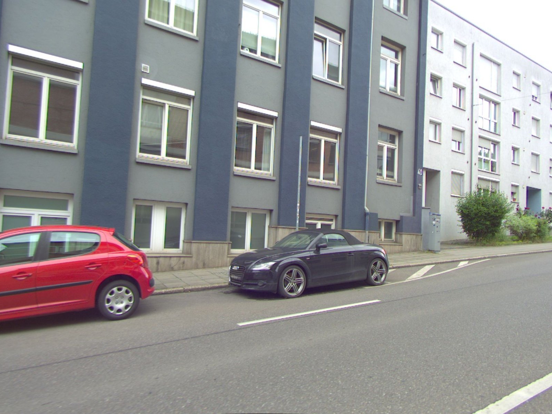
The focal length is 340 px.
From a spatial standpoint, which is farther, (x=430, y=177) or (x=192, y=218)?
(x=430, y=177)

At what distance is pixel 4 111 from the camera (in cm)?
787

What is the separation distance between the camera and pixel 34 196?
8.22 metres

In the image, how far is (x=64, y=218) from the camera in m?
8.55

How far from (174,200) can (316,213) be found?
5.47 metres

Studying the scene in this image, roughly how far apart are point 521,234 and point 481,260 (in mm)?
12195

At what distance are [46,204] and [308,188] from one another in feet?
26.7

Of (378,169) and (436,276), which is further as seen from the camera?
(378,169)

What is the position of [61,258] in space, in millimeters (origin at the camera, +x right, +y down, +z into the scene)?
(-3181, 730, 4924)

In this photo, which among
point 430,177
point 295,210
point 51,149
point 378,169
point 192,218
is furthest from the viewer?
point 430,177

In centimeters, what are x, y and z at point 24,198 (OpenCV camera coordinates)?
(-623, -20, 821)

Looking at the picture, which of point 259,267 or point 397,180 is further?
point 397,180

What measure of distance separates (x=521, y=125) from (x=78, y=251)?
3150cm

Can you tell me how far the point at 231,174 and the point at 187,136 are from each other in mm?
1734

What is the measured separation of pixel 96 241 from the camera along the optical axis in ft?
17.2

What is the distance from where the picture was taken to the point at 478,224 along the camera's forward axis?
1907 cm

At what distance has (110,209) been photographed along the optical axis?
876 cm

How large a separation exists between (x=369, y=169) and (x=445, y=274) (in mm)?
5971

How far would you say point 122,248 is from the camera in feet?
18.0

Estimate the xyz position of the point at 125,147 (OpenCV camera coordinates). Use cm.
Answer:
(-407, -156, 905)

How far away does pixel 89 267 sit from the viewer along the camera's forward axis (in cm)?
511

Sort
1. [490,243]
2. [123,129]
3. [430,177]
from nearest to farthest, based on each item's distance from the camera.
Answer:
[123,129], [490,243], [430,177]

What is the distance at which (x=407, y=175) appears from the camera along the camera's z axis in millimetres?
15581
